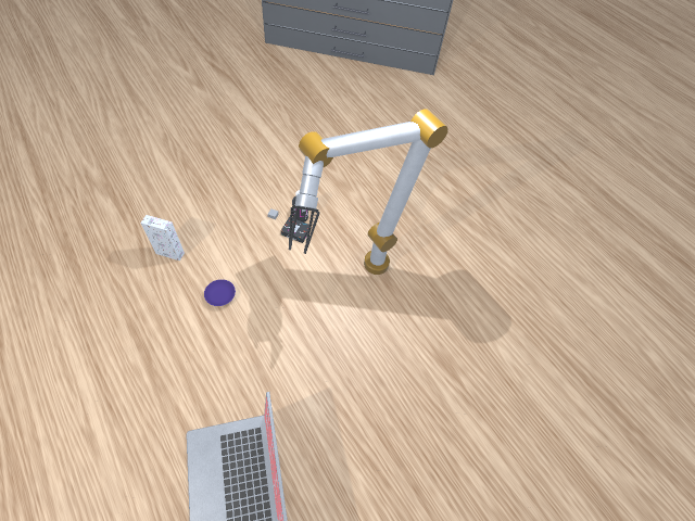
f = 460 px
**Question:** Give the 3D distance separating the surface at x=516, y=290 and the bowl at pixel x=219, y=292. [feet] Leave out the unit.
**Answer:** 3.4

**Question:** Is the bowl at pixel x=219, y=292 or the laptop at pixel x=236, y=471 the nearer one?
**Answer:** laptop

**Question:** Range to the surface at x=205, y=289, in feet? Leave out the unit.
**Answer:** 5.0

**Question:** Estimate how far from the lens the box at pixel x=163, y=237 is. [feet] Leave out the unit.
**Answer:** 4.9

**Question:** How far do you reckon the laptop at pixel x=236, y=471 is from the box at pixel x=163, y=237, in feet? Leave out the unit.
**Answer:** 2.5

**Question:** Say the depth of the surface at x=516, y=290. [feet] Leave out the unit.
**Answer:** 5.3

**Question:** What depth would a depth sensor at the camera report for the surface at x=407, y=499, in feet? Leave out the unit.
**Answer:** 4.0

